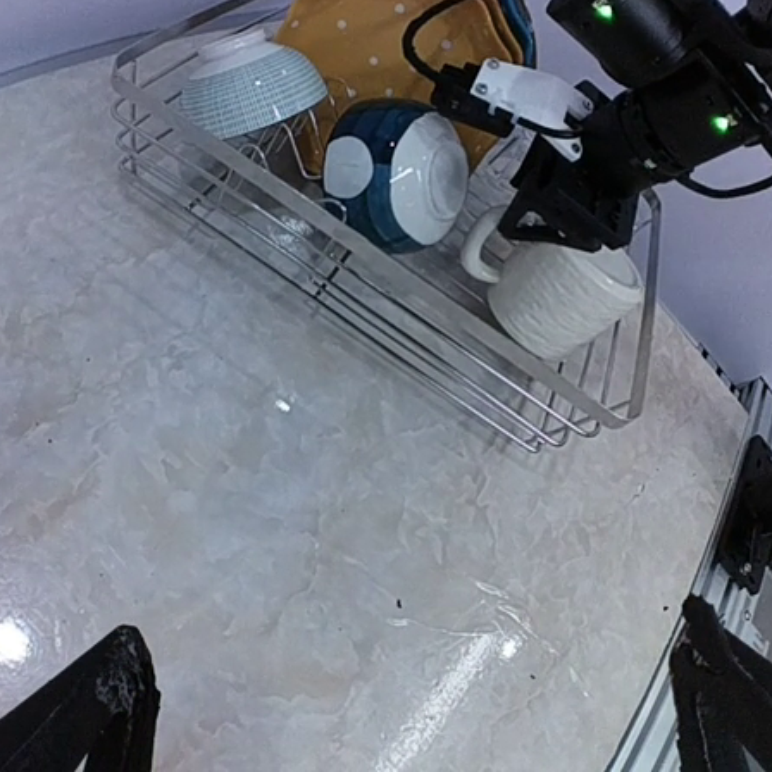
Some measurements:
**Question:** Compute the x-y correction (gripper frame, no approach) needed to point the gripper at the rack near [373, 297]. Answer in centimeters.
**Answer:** To center the rack near [373, 297] on the tool axis, the gripper moves 2.2 centimetres left and 7.3 centimetres down.

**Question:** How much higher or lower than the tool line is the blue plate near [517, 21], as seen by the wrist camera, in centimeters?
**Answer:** Roughly 13.8 centimetres up.

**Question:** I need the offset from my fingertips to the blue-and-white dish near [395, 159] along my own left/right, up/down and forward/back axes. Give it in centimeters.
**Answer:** 0.5 centimetres left, 3.8 centimetres up and 31.7 centimetres forward, gripper frame.

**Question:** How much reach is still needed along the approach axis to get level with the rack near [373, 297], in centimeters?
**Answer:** About 37.3 centimetres, forward only.

